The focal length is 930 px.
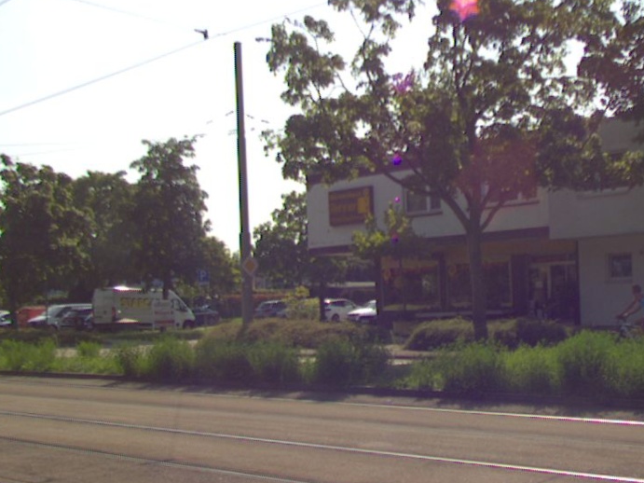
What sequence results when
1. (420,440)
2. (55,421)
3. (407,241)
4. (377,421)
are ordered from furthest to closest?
(407,241) > (55,421) > (377,421) > (420,440)

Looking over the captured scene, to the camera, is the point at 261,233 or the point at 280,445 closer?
the point at 280,445

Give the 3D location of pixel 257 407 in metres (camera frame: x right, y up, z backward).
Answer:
(-0.94, -2.40, -13.79)

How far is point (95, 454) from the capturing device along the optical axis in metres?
9.98

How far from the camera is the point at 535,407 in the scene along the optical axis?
12052mm

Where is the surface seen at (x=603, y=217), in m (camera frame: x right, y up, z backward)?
(9.33, 0.77, -30.38)

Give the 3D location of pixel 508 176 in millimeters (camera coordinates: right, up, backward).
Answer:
(4349, 1459, -21500)

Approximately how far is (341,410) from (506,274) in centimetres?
3003

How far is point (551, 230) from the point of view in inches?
1248

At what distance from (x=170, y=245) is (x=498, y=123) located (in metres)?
24.0

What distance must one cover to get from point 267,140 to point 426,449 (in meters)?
19.0

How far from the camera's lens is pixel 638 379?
11412mm

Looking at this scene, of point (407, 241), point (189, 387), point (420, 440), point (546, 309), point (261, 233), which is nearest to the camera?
point (420, 440)

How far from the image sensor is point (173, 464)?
29.7 feet

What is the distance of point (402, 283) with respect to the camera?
3949 cm

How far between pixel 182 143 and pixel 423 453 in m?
41.2

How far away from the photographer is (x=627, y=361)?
11566 millimetres

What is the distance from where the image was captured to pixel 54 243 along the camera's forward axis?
1803 inches

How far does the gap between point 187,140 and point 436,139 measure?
2222 cm

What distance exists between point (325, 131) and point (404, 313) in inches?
445

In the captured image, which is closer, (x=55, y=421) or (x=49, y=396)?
(x=55, y=421)

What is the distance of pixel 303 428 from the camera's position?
11.0 metres

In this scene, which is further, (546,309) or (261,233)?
(261,233)
